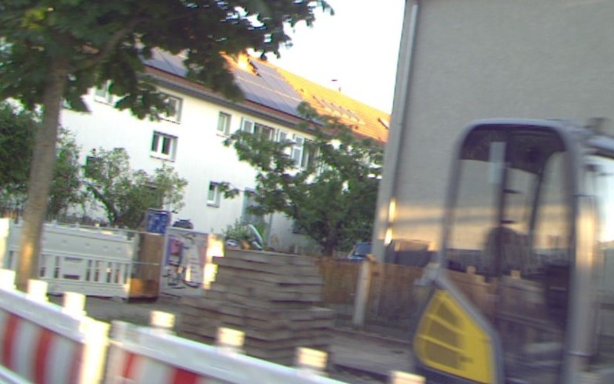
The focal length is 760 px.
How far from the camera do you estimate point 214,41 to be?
10.2m

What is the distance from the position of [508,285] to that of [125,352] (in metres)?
4.65

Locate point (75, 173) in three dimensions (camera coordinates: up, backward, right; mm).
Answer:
(427, -23159, -6323)

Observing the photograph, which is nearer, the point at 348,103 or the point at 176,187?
the point at 176,187

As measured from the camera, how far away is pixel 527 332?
4.55 m

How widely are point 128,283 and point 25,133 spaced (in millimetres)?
7409

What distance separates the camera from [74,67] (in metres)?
8.36

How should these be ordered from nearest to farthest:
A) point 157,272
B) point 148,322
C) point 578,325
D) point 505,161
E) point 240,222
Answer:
1. point 578,325
2. point 505,161
3. point 148,322
4. point 157,272
5. point 240,222

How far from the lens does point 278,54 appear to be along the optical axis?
9035mm

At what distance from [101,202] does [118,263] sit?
425 inches

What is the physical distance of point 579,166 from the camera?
4.11 metres

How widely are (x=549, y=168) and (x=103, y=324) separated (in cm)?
636

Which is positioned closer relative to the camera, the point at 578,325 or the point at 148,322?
the point at 578,325

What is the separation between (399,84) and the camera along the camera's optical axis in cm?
1373

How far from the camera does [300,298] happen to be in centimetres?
727

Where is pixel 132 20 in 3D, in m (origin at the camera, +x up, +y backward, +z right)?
(1.71, -8.66, -1.77)

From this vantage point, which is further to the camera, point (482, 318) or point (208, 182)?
point (208, 182)

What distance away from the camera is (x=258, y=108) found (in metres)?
31.4

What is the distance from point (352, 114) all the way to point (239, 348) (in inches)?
1319

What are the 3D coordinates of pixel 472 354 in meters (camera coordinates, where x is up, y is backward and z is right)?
(-0.99, -4.65, 1.04)

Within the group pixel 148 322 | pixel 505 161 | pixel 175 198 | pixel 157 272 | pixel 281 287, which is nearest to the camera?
pixel 505 161

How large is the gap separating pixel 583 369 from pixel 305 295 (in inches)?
143

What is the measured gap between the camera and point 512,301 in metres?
4.50
